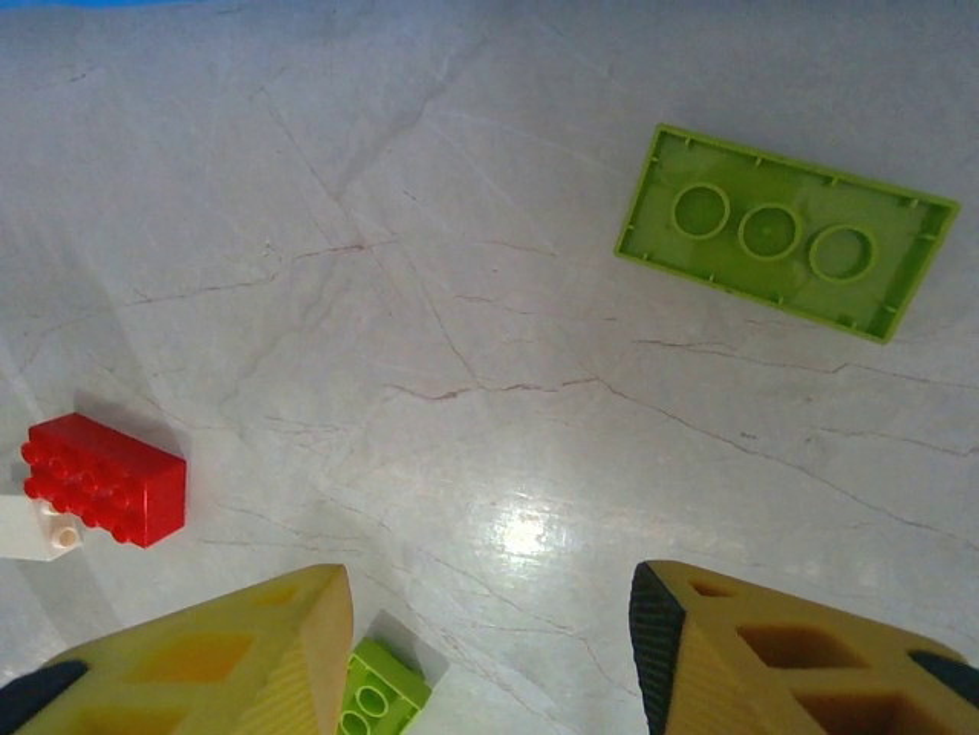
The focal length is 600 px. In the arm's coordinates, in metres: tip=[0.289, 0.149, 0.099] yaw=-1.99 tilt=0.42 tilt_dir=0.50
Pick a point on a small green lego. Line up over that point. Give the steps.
Small green lego: pixel (375, 697)
Where the gripper would land: (592, 430)
Offset right in the image: about -0.076 m
Offset up in the image: about -0.107 m
Image right, in the arm's axes = (cos(yaw), sin(yaw)) = (cos(-1.99), sin(-1.99)) = (-0.407, -0.913)
Image up, in the arm's axes = (-sin(yaw), cos(yaw)) = (0.913, -0.407)
Move = offset right * image right + offset up * image up = -0.076 * (-0.407, -0.913) + (-0.107) * (0.913, -0.407) = (-0.067, 0.113) m
New position = tip + move = (0.289, 0.149) + (-0.067, 0.113) = (0.222, 0.262) m
Distance to move = sqrt((-0.067)^2 + 0.113^2) = 0.131 m
Lined up already (within 0.02 m)? 0.131 >= 0.02, so no
